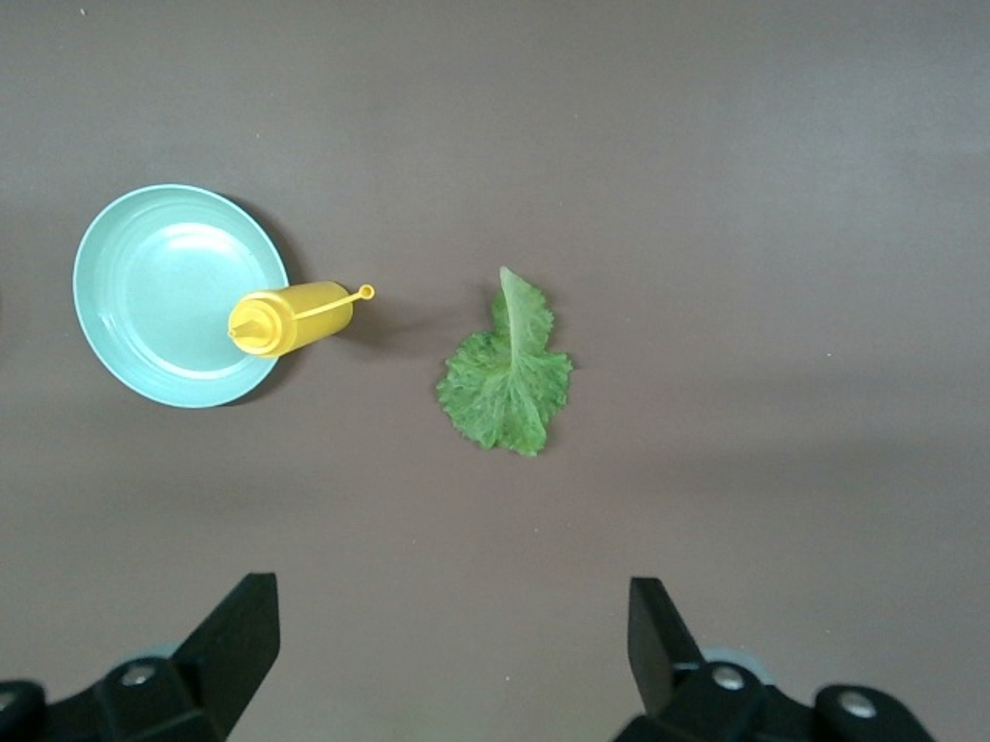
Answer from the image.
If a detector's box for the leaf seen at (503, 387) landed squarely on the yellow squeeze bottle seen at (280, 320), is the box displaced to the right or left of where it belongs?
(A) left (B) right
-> (A) left
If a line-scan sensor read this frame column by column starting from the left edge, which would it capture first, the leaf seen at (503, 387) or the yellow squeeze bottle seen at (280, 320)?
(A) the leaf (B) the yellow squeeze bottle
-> (B) the yellow squeeze bottle
